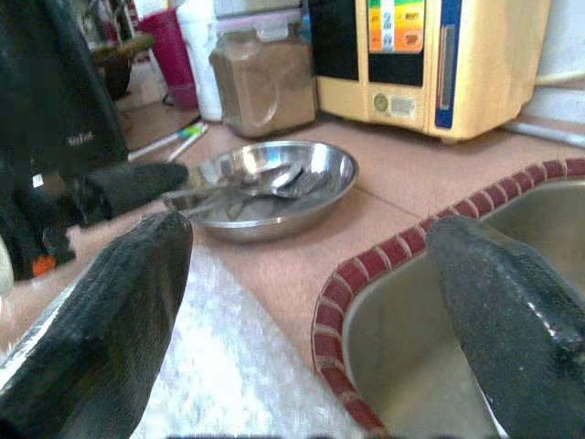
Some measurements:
depth difference (the surface at (155, 134) farther than the dish @ (312, 169)):
0.21 m
viewer distance to the surface at (174, 191):
0.29 m
range delta the surface at (574, 189) minus the surface at (359, 262):
0.07 m
less depth (the surface at (260, 363) vs the surface at (495, 233)):
The surface at (495, 233)
